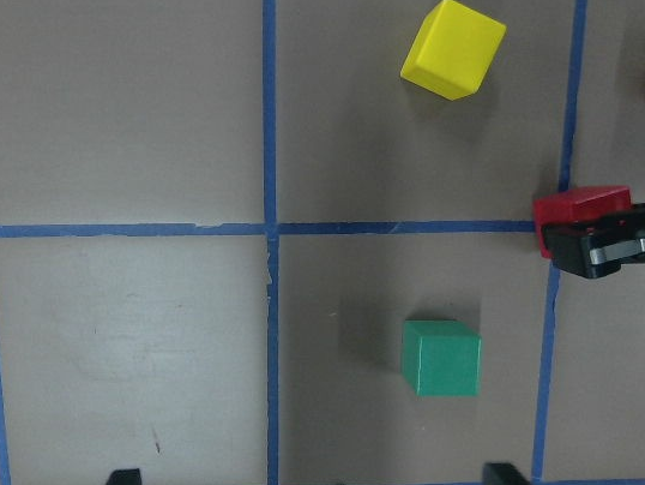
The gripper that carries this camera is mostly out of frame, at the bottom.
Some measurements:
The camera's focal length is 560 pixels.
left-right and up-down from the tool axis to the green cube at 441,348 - 12 cm right, 3 cm down
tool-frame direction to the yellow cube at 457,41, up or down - up
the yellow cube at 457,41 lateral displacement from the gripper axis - 12 cm right
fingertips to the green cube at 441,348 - 30 cm
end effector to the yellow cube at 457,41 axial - 25 cm
